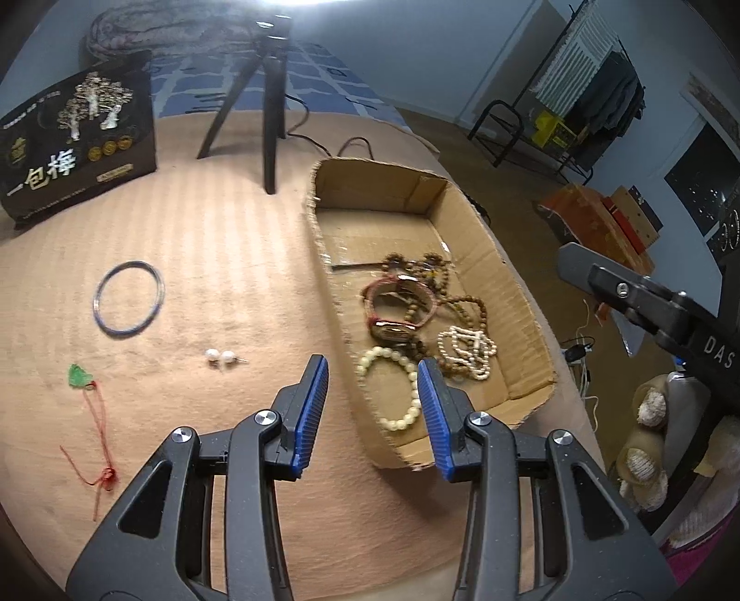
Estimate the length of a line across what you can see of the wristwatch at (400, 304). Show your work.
True span ≈ 5.9 cm
Edge pixels: (395, 274), (408, 341)
Span in pixels = √((408 − 395)² + (341 − 274)²) = 68 px
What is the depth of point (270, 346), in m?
0.203
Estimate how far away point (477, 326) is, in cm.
27.6
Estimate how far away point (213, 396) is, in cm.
16.7
